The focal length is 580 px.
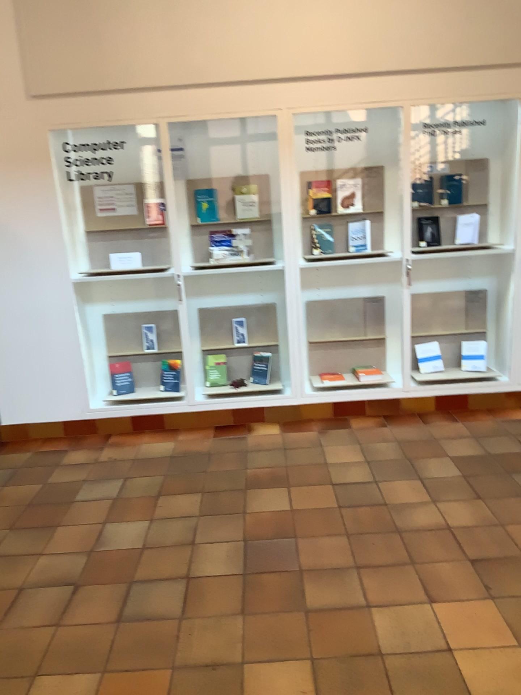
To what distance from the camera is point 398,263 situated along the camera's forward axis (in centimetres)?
438

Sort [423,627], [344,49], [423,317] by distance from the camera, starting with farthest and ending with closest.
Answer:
[423,317] > [344,49] > [423,627]

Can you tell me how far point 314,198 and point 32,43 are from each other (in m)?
2.09

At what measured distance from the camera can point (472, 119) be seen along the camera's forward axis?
13.6 feet

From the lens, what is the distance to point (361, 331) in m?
4.49

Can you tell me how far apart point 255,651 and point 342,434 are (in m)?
2.01

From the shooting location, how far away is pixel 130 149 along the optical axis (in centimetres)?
418

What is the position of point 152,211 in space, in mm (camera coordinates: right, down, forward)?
(-788, -939, 4230)

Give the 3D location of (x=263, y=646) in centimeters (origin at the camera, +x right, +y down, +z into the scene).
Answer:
(1, 113, 212)

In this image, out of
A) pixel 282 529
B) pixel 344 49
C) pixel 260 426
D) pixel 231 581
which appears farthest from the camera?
pixel 260 426

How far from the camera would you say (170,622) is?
227 centimetres

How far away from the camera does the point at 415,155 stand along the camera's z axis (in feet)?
13.8

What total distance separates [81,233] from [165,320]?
889 mm

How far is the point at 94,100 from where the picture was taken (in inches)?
146

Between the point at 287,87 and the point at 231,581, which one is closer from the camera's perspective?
the point at 231,581

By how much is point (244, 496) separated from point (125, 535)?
0.68 meters

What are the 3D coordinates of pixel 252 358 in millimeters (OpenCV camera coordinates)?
(-54, 144, 4496)

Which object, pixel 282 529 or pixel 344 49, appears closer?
pixel 282 529

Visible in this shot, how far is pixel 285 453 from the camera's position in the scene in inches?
147

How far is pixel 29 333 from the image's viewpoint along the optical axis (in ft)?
13.4

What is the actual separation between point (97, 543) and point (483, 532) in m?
1.86

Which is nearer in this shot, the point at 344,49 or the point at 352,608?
the point at 352,608

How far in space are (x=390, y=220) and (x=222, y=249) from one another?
1.28 m
